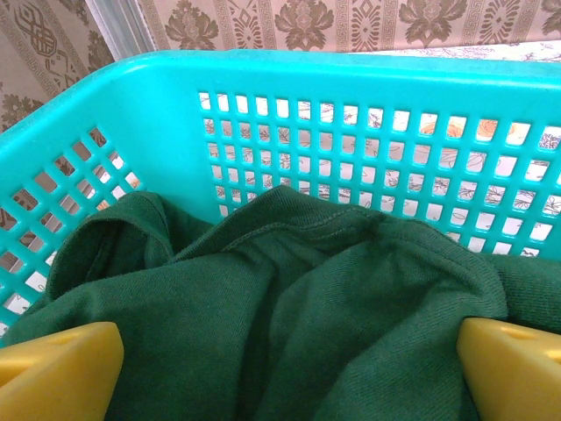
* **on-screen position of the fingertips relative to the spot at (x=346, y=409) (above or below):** above
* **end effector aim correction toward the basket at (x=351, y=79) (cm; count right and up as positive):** 2.5, 6.0
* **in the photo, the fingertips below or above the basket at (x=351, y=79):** below
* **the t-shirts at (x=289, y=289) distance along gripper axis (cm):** 3.6
